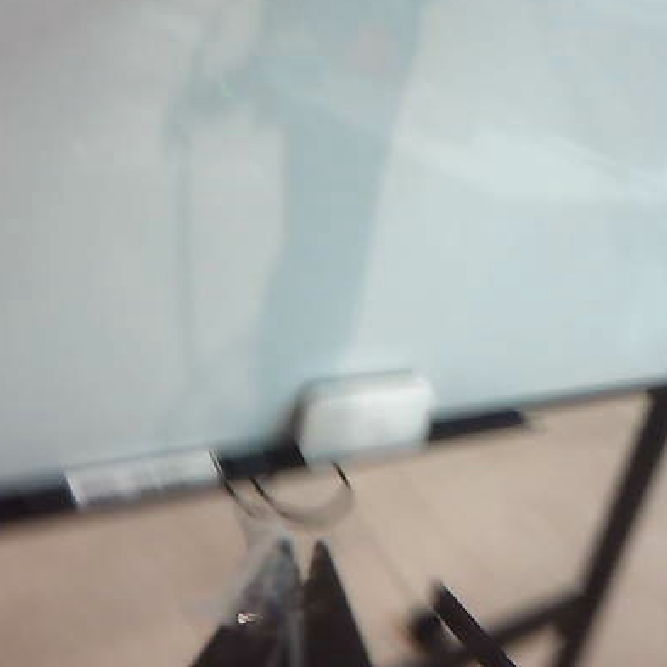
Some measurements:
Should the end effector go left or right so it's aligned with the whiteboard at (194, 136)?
Left

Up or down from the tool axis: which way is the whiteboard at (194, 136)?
Down

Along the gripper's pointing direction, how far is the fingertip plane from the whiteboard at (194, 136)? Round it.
Approximately 39 centimeters

